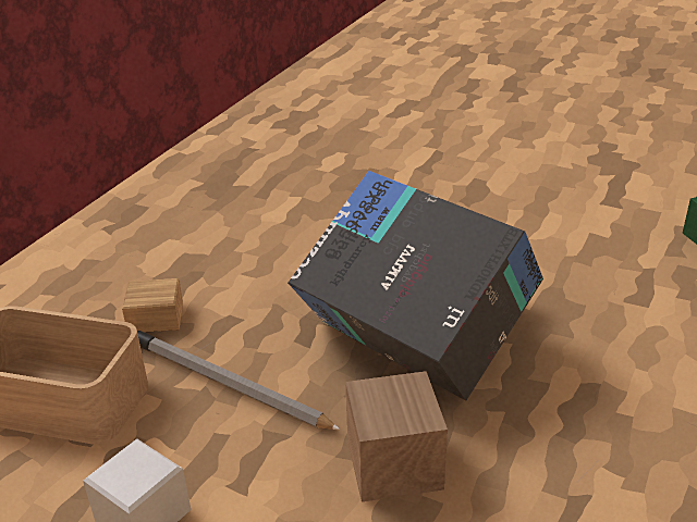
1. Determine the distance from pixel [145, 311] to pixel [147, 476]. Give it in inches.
5
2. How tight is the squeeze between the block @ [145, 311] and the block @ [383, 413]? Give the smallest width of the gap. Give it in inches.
5
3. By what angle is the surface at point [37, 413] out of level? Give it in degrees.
90
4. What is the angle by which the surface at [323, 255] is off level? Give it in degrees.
31
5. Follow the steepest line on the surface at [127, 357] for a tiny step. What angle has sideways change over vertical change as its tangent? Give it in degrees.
1
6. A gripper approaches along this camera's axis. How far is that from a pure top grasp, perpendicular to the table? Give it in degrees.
56
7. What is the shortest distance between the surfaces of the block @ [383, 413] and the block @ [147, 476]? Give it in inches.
3
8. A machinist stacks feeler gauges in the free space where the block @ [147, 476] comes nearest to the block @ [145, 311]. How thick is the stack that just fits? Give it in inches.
4
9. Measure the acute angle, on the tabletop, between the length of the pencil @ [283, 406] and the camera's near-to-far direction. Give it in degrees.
56
